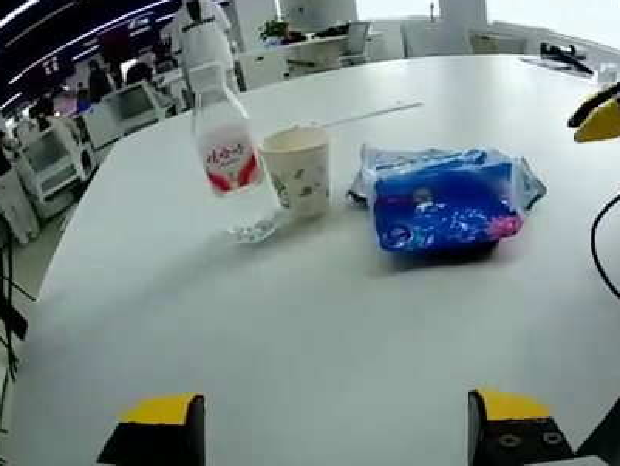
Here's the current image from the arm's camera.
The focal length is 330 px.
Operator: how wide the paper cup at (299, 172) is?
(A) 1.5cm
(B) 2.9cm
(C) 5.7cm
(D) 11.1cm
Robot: C
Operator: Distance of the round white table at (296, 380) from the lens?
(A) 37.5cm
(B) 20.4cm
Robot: B
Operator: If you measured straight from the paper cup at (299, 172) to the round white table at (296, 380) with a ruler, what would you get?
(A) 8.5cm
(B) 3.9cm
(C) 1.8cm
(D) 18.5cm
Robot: D
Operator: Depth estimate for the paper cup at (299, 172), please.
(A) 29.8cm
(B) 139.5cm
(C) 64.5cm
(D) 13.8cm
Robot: A
